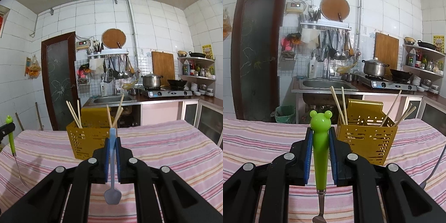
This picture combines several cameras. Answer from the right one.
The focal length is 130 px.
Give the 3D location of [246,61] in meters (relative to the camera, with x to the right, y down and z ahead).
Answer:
(-1.049, -0.587, 1.267)

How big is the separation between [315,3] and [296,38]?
0.54 m

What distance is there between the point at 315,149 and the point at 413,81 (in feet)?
7.26

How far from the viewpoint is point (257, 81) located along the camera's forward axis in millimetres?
1407

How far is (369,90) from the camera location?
1.22m

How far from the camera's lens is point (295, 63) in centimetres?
142.7

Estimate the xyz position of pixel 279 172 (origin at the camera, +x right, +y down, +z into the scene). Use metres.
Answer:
(-0.029, 0.034, 0.064)

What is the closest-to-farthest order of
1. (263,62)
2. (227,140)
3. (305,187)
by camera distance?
1. (305,187)
2. (227,140)
3. (263,62)

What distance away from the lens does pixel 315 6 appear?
1.18 m

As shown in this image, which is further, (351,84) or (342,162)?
(351,84)

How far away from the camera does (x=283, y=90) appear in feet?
4.99

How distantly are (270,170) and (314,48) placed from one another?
4.905 ft

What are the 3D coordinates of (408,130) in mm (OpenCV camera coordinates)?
(346, 94, 545)

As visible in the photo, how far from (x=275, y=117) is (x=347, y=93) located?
0.76 metres

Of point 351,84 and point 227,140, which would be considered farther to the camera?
point 351,84

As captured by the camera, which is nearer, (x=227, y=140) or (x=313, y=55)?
(x=227, y=140)

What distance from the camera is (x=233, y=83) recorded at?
1.30 metres

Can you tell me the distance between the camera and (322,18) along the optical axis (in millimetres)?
1276

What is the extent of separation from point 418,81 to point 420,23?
3.676 feet

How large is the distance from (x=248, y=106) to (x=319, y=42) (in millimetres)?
1233

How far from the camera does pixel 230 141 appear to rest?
12.64 inches

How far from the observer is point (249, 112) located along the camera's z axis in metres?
1.54

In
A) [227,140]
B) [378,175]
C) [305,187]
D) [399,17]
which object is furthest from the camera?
[399,17]
